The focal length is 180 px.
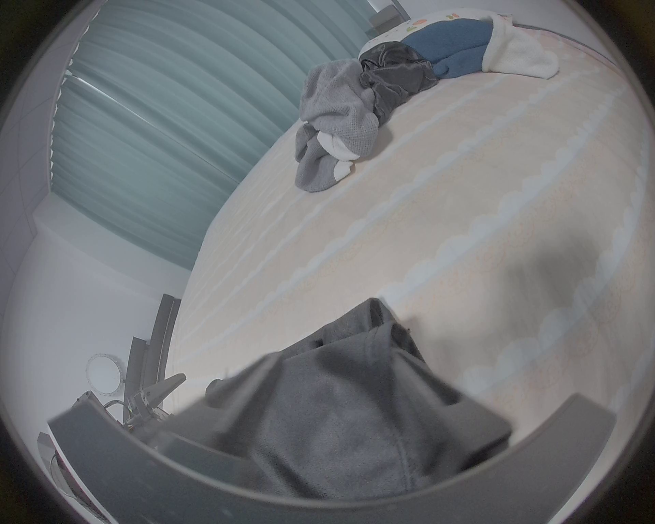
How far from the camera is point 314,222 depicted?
226 millimetres

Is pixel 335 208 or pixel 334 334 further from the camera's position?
pixel 335 208

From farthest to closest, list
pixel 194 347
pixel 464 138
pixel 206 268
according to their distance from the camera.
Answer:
1. pixel 206 268
2. pixel 194 347
3. pixel 464 138

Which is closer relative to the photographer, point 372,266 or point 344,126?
point 372,266

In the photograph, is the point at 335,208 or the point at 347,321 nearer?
the point at 347,321

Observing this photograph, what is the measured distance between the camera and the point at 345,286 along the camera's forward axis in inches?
6.00

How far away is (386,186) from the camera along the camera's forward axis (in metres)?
0.168

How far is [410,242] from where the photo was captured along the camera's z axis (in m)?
0.128

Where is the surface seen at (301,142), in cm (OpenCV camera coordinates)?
(-5.0, -23.2, 30.1)

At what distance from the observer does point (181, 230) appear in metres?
1.639

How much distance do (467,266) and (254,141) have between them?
1533mm

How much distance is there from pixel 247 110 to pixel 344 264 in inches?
56.96

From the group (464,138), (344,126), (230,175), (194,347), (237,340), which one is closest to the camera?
(464,138)

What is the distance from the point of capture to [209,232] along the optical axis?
103.6 centimetres

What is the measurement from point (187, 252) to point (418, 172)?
259.2cm

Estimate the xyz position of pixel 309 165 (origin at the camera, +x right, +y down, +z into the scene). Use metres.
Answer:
(-0.029, -0.155, 0.263)

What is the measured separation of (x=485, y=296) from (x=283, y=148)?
2.461ft

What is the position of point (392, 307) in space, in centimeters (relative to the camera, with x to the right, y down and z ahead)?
(4.6, 3.2, 11.8)

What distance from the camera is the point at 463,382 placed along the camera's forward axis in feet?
0.231

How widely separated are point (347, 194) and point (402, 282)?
0.432ft

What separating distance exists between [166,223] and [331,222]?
7.402 ft

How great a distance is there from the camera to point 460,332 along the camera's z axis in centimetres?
8.3

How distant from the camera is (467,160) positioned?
11.6 cm
